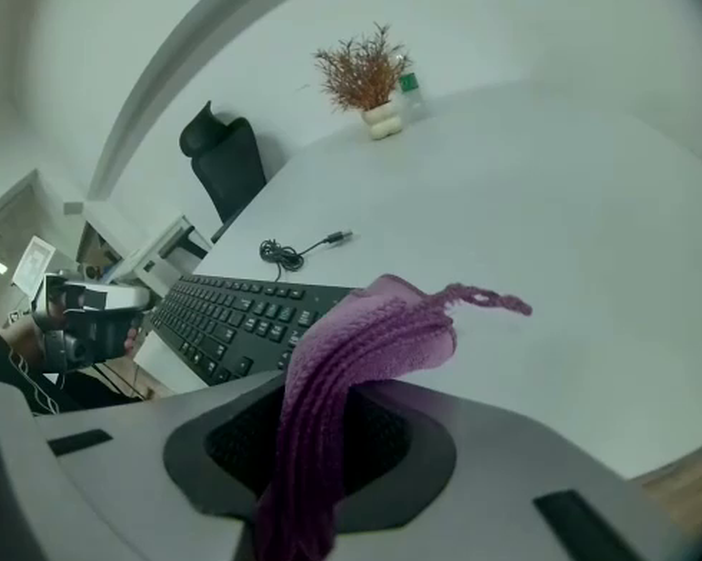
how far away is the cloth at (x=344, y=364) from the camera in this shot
79 mm
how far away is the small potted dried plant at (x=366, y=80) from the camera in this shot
399 mm
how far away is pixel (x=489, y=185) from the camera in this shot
232 mm
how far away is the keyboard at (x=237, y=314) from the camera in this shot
215 mm
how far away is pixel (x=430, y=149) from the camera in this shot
354 mm
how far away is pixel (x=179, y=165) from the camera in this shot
978 mm
